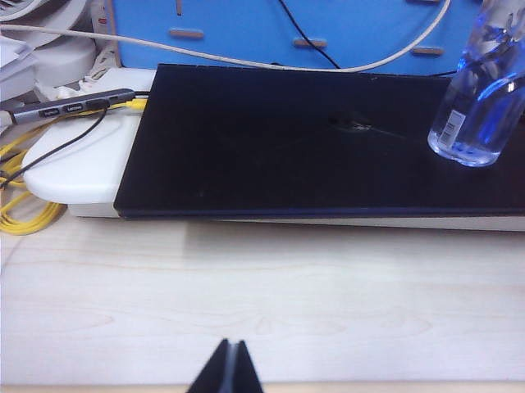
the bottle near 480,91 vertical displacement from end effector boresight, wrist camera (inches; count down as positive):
-0.6
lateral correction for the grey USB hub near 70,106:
left
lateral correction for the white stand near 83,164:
left
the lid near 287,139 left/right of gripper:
right
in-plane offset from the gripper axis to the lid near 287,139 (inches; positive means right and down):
[0.9, 1.0]
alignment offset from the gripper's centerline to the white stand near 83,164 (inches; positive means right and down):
[-5.5, 1.6]
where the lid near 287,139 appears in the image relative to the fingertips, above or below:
above
